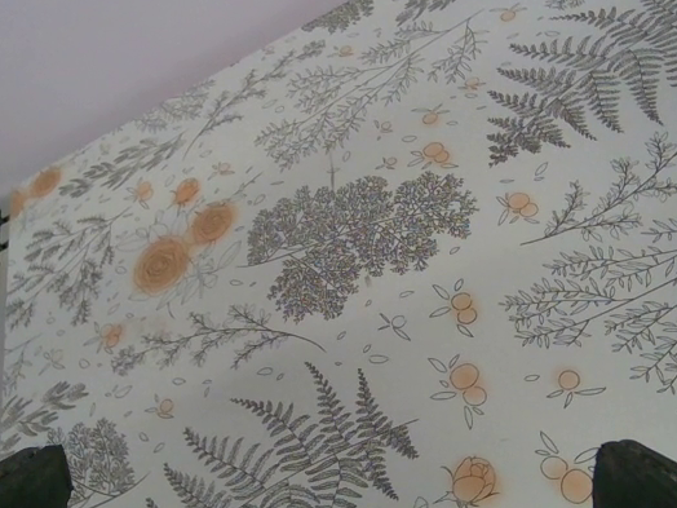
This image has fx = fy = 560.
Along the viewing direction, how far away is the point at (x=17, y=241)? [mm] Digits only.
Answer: 405
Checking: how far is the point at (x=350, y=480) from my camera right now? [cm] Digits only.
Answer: 24.2
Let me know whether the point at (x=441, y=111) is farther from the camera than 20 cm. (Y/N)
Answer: Y
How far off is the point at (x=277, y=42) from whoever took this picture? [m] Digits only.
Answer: 0.421
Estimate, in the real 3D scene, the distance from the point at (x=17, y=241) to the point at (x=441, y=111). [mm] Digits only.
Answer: 316
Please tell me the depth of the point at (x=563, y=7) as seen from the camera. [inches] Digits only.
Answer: 13.5
